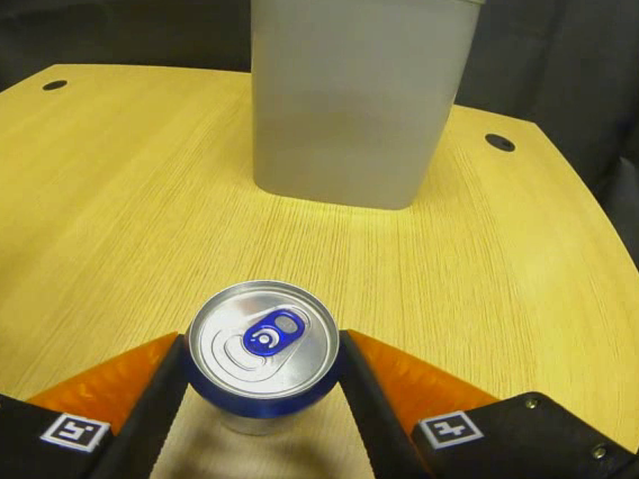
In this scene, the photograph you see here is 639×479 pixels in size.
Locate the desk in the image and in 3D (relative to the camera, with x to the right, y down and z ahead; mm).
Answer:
(9,220), at (-314, -7, 267)

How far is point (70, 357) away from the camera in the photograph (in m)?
0.203

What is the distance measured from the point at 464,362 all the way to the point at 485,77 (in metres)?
0.653

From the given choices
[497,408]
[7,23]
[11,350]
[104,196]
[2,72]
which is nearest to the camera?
[497,408]

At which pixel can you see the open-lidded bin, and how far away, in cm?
[353, 87], 27.2 cm

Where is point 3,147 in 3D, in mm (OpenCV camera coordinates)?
(-437, -128, 340)

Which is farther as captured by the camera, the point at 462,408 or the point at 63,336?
the point at 63,336

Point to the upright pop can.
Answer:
[262, 351]

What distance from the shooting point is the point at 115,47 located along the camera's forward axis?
0.586 meters

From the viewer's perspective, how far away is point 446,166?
43.9 centimetres

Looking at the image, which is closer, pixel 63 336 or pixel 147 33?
pixel 63 336

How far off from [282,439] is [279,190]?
26.2cm

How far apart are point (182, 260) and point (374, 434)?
0.232 m

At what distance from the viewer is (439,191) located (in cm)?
40.1

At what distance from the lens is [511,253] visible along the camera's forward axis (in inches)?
13.37

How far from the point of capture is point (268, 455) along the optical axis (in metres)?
0.188

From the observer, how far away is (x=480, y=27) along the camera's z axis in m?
0.536

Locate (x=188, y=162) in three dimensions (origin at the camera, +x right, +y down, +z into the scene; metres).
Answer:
(-0.146, -0.096, 0.372)

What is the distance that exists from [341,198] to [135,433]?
0.314m

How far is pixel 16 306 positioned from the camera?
0.702 feet
